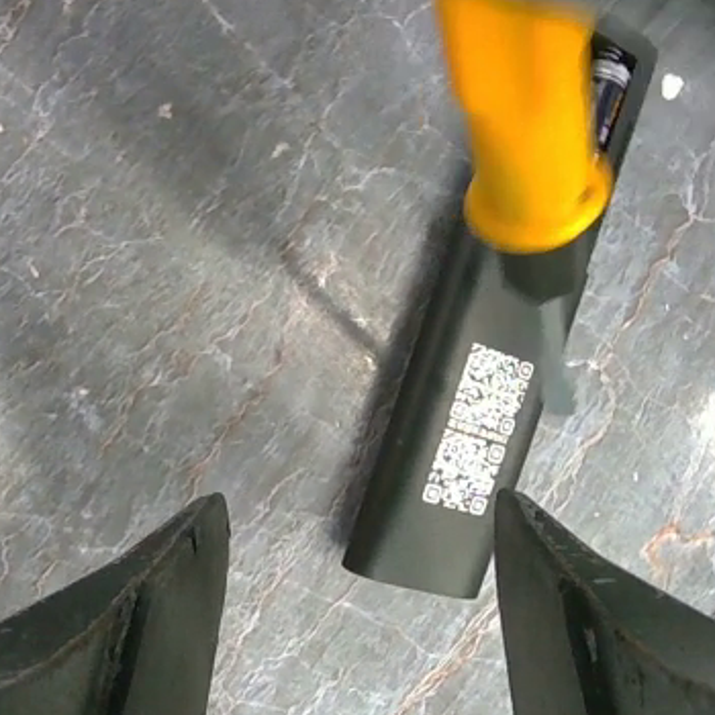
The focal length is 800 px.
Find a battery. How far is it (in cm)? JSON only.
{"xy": [613, 68], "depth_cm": 20.0}
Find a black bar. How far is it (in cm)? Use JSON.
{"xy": [409, 542], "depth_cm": 19.8}
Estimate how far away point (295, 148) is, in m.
0.18
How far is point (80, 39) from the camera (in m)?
0.16
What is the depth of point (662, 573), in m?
0.25
